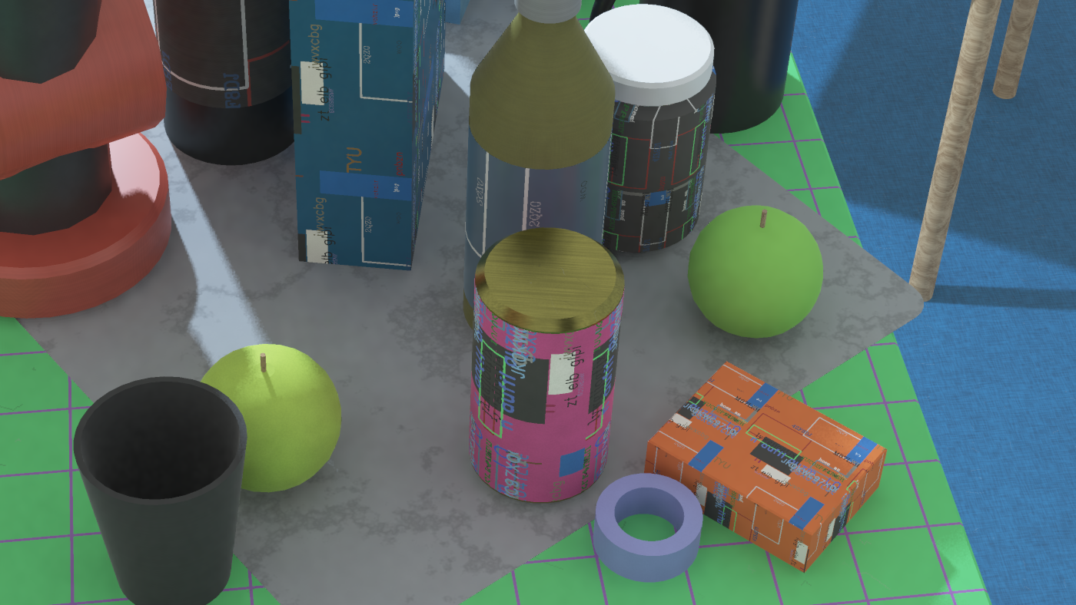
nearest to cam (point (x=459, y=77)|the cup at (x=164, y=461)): the cup at (x=164, y=461)
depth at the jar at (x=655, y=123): 113 cm
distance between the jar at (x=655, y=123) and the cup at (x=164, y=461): 29 cm
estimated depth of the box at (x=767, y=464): 107 cm
